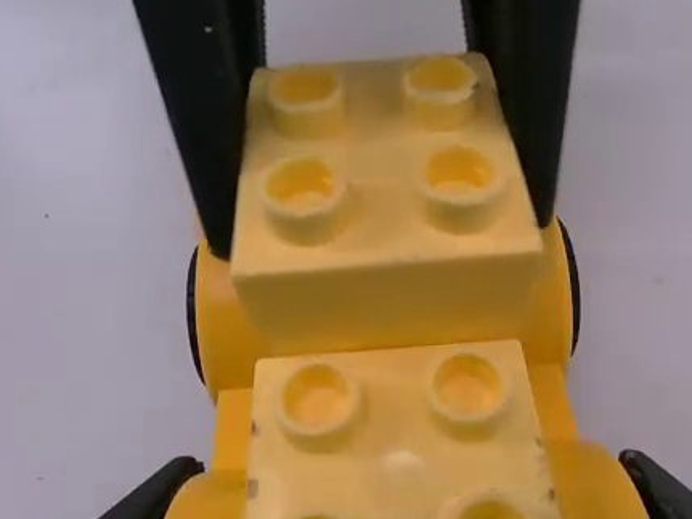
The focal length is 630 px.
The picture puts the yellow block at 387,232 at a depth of 2.7 inches.
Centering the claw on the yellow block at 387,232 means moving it 0.1 inches left and 1.8 inches up.
